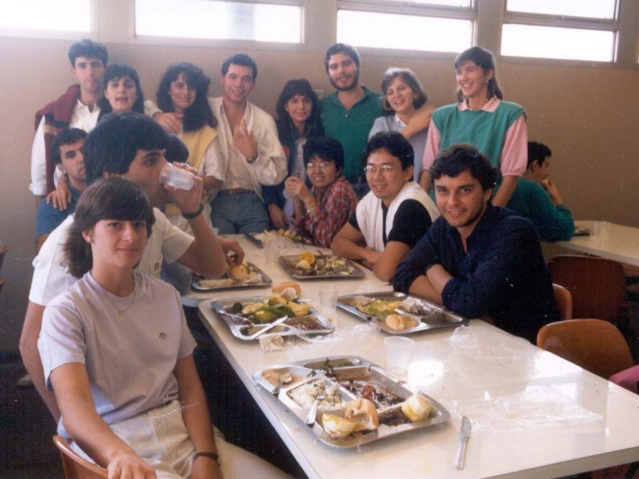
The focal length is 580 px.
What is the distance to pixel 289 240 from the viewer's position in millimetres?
3092

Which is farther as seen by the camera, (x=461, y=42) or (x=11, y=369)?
(x=461, y=42)

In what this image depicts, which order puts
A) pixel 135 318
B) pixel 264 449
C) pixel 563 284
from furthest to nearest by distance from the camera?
pixel 563 284 > pixel 264 449 > pixel 135 318

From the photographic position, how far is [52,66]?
3.64 m

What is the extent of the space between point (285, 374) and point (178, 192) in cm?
84

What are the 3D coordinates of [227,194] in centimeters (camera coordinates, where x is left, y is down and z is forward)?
(57, -28, 355)

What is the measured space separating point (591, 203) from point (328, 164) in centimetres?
304

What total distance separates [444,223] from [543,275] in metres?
0.42

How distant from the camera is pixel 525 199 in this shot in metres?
3.42

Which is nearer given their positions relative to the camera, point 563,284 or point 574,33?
point 563,284

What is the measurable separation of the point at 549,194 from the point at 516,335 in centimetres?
227

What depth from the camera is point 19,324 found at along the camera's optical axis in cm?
378

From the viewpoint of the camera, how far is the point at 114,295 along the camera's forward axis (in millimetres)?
1522

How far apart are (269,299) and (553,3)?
13.9 ft

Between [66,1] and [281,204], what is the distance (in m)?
1.88

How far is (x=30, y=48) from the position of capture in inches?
141

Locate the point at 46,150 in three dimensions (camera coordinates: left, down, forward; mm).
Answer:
(1615, -529, 3410)

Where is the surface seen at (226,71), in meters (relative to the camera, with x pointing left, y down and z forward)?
(0.56, -1.01, 3.48)

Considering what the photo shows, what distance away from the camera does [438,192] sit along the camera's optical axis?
2.19 metres

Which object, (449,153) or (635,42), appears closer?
(449,153)

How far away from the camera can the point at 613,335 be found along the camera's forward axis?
1.74 metres

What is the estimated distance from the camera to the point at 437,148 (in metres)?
3.54

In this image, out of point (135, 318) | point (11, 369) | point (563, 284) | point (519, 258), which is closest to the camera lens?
point (135, 318)
